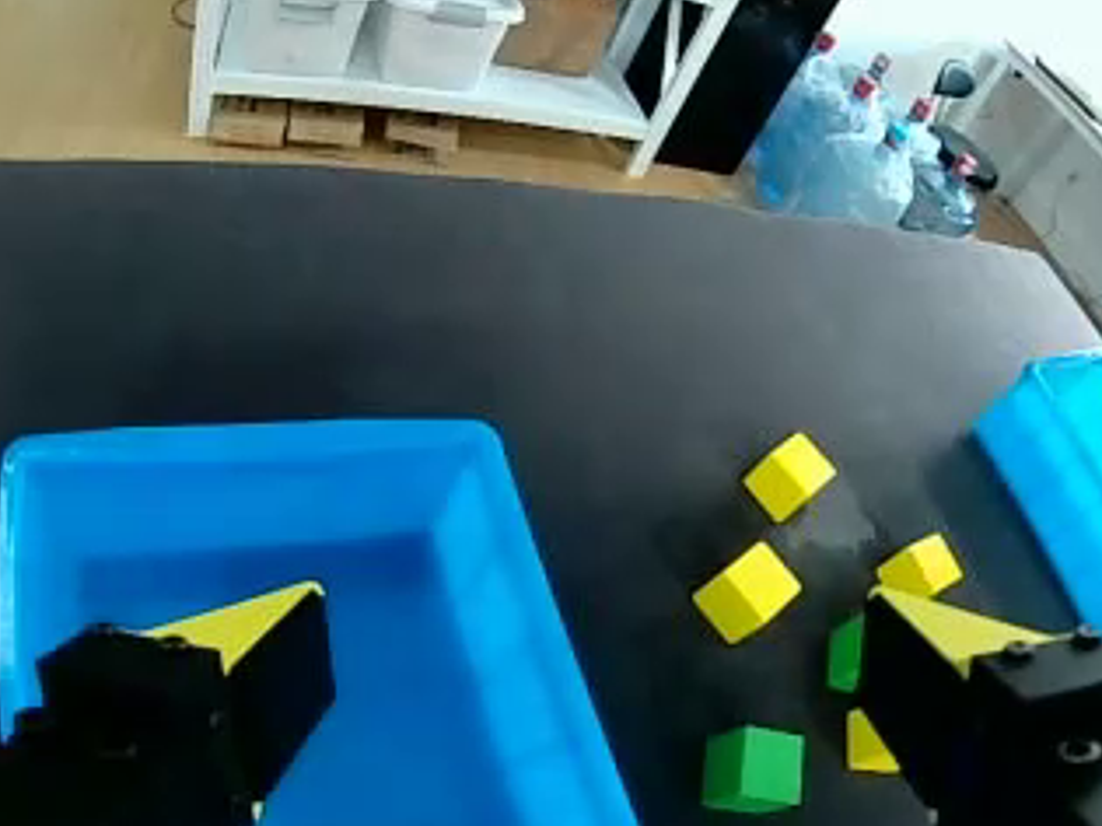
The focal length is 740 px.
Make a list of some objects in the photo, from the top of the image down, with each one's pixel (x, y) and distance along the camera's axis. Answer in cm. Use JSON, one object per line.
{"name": "white metal shelf", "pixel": [599, 103], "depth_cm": 180.9}
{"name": "yellow cube", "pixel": [795, 470], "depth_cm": 36.1}
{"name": "yellow cube", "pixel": [928, 568], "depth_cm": 34.7}
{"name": "yellow cube", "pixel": [753, 586], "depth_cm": 30.4}
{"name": "green cube", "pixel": [844, 652], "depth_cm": 31.5}
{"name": "yellow cube", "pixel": [865, 750], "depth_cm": 28.2}
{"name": "green cube", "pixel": [753, 771], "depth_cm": 24.3}

